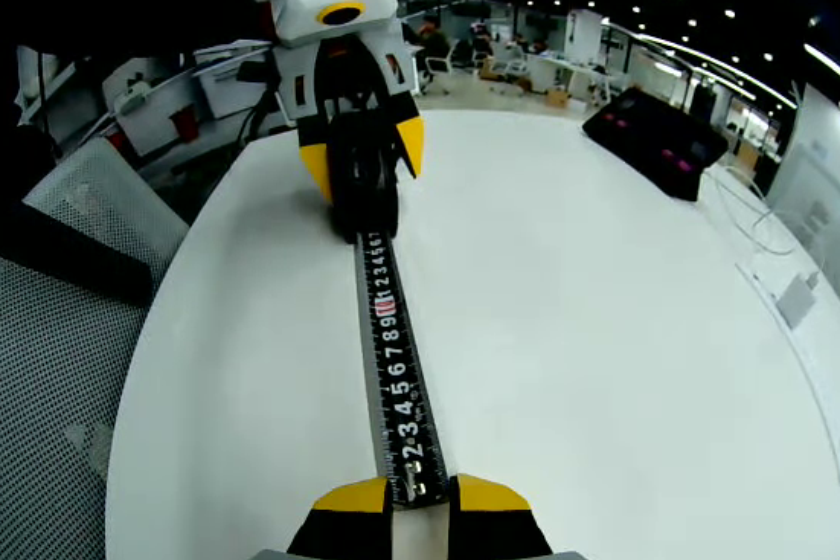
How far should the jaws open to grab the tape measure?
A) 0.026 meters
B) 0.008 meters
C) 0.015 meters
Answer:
A) 0.026 meters
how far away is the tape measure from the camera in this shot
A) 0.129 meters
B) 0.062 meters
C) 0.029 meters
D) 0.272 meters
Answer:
A) 0.129 meters
